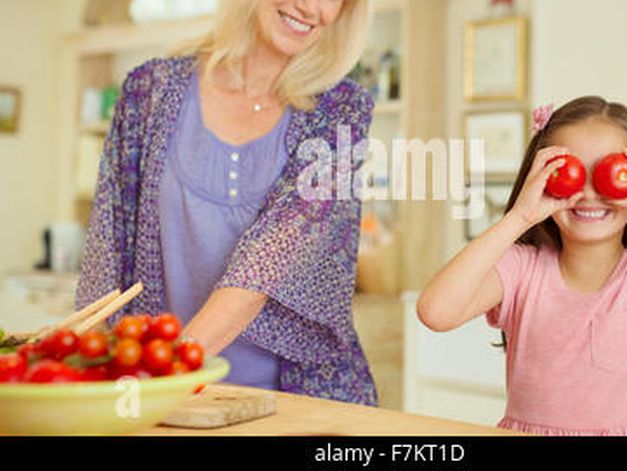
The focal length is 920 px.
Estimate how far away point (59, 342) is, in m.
0.867
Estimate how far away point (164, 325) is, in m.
0.853
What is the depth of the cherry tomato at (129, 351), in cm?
81.6
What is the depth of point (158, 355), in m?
0.829
